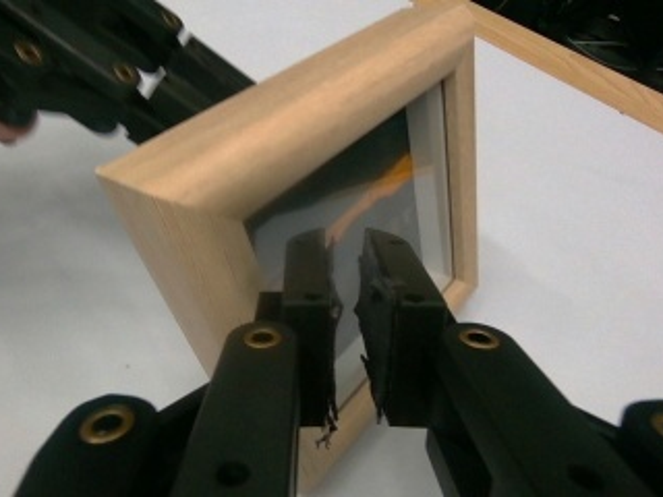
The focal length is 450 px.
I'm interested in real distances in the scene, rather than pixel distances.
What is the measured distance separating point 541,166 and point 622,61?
1.676 metres

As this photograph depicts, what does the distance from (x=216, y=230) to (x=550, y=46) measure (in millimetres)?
449

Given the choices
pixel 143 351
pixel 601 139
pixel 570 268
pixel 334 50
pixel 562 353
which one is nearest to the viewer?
pixel 334 50

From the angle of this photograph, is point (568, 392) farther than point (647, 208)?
No

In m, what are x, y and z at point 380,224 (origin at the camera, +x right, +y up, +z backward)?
(0.015, 0.008, -0.147)

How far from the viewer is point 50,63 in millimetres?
110

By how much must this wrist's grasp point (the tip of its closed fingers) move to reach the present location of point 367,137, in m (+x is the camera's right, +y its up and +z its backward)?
(0.009, 0.036, -0.010)

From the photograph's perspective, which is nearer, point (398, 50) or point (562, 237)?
point (398, 50)

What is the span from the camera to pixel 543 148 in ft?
0.985

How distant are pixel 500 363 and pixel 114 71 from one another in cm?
11.5

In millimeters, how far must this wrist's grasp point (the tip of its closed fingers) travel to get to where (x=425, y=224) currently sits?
73

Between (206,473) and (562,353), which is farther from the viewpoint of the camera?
(562,353)

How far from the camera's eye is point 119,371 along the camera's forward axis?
17.9cm

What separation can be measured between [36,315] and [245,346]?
0.169m

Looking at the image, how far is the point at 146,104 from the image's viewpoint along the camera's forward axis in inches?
4.91

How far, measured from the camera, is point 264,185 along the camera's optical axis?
93mm

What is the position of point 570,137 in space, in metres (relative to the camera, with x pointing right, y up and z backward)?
(0.159, 0.074, -0.311)

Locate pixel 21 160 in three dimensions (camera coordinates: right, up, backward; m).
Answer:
(-0.178, 0.051, -0.245)

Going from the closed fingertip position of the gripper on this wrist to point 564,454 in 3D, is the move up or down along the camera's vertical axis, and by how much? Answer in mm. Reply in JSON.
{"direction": "down", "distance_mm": 17}

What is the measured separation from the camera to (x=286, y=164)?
0.324 ft

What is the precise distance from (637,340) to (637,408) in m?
0.186

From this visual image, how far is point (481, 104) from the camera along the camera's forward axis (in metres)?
0.325

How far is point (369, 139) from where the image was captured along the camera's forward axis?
0.124 meters

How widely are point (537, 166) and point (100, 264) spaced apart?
0.846ft

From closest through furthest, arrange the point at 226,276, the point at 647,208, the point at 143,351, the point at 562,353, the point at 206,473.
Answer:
the point at 206,473 → the point at 226,276 → the point at 143,351 → the point at 562,353 → the point at 647,208

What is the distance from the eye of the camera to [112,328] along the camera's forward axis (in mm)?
190

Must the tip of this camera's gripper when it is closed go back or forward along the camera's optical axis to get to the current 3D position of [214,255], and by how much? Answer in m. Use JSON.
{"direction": "back", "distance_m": 0.031}
